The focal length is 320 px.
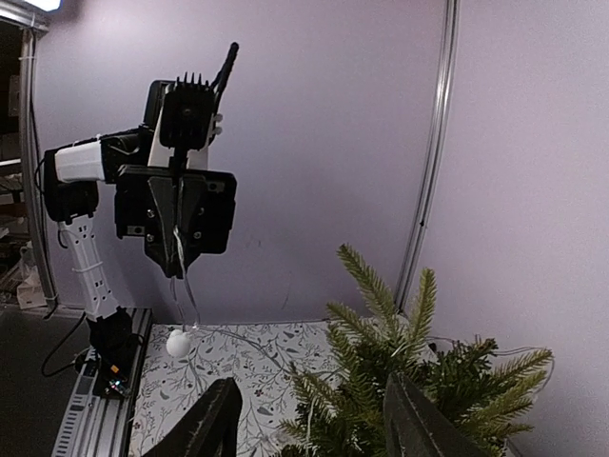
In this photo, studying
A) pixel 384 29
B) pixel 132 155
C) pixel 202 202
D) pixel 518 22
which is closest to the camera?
pixel 202 202

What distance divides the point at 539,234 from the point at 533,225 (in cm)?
2.3

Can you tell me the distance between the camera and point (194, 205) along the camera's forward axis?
214 mm

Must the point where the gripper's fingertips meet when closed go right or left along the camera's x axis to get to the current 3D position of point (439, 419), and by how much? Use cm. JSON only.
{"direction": "right", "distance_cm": 3.1}

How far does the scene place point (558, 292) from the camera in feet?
1.485

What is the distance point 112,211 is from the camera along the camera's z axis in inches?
26.86

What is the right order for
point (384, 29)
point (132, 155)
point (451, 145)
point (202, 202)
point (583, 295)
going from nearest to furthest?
point (202, 202), point (132, 155), point (583, 295), point (384, 29), point (451, 145)

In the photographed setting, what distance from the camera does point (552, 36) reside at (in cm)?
41.5

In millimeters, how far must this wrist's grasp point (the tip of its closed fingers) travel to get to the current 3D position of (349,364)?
121

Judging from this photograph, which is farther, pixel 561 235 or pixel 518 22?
pixel 518 22

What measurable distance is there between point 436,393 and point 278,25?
2.382 ft

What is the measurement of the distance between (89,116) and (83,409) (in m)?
0.617

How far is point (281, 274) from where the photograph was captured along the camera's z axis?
0.852 meters

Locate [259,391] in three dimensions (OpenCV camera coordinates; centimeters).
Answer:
(-9.6, 33.4, 59.8)

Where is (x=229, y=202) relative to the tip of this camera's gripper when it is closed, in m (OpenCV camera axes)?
(-0.064, -0.073, 0.168)

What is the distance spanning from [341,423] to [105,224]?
692 mm

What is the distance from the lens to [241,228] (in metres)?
0.781

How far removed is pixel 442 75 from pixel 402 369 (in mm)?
780

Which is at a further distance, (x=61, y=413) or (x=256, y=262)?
(x=256, y=262)

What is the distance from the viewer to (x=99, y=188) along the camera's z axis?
65.5cm

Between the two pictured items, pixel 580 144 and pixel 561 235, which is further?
pixel 561 235

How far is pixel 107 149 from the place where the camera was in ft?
1.052

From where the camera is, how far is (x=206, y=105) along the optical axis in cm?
19.6

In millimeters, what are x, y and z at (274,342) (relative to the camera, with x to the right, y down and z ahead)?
(-77, 279, 752)

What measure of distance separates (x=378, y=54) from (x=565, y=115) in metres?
0.452

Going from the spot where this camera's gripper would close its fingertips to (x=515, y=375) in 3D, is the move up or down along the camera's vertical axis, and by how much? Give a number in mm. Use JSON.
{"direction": "down", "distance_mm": 65}

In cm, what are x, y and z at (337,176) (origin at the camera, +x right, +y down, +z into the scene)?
(7.6, -12.4, 79.0)
